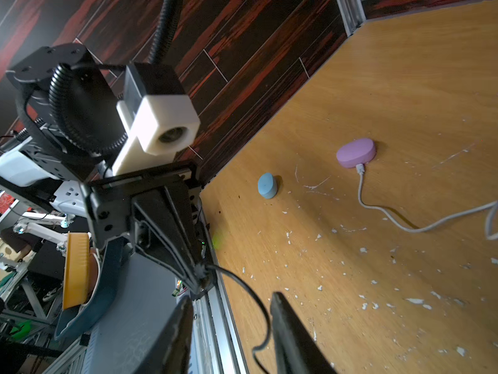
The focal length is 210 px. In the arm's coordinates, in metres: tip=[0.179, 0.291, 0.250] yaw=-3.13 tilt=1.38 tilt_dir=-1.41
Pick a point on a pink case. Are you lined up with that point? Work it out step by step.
Pink case: at (358, 152)
Spot straight below the gripper: below the picture
Error right in the picture ~ 0.117 m
Error up in the picture ~ 0.269 m
Picture right, in the arm's axes = (cos(yaw), sin(yaw)) = (cos(-3.13), sin(-3.13)) = (-1.000, -0.012)
Picture up, in the arm's axes = (-sin(yaw), cos(yaw)) = (0.012, -1.000)
Move = error right * picture right + error up * picture up = 0.117 * (-1.000, -0.012) + 0.269 * (0.012, -1.000) = (-0.114, -0.270) m
New position = tip + move = (0.179, 0.291) + (-0.114, -0.270) = (0.065, 0.021) m
Distance to move = sqrt((-0.114)**2 + (-0.270)**2) = 0.293 m
Lined up (within 0.02 m)? 0.293 >= 0.02, so no
